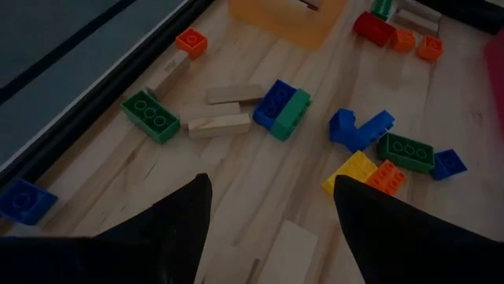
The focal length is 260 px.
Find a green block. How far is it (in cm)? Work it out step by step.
Position in the image: (147, 113)
Endpoints: (130, 99), (173, 135)
Size in pixels = √((173 − 130)² + (135 − 99)²) = 56 px
Real size ≈ 6.8 cm
Distance from the camera = focal length × real size / size in pixels = 260 × 6.8 / 56 = 31.6 cm
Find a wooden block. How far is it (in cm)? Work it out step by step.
Position in the image: (291, 252)
Endpoints: (270, 251), (308, 267)
Size in pixels = √((308 − 270)² + (267 − 251)²) = 41 px
Real size ≈ 4.2 cm
Distance from the camera = focal length × real size / size in pixels = 260 × 4.2 / 41 = 26.6 cm
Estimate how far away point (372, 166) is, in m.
0.307
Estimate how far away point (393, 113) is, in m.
0.378
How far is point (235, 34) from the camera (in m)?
0.407
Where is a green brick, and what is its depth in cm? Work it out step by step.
Position in the image: (291, 114)
Endpoints: (277, 137), (305, 92)
Size in pixels = √((305 − 277)² + (137 − 92)²) = 53 px
Real size ≈ 6.9 cm
Distance from the camera = focal length × real size / size in pixels = 260 × 6.9 / 53 = 33.8 cm
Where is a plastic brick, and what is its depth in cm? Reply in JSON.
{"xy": [27, 201], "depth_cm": 23.3}
